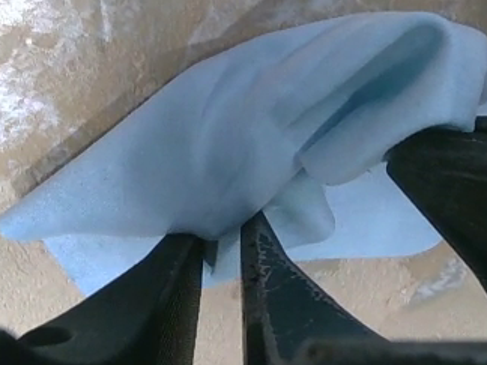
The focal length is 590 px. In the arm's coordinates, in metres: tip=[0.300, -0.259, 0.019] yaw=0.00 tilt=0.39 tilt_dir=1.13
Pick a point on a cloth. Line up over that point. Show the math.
Cloth: at (283, 123)
Going straight down, the gripper lands at: (223, 223)
Offset right in the image ≈ 0.012 m
Offset up in the image ≈ 0.034 m
Image right, in the arm's axes = (cos(yaw), sin(yaw)) = (cos(0.00), sin(0.00)) = (1.000, 0.000)
Image up, in the arm's axes = (-sin(yaw), cos(yaw)) = (0.000, 1.000)
Move = offset right × image right + offset up × image up = 0.012 × (1.000, 0.000) + 0.034 × (0.000, 1.000) = (0.012, 0.034) m
Target = tip + move = (0.300, -0.259) + (0.012, 0.034) = (0.312, -0.225) m
Length of the move = √(0.012² + 0.034²) = 0.036 m
Lined up before the move (within 0.02 m)? 0.036 ≥ 0.02, so no
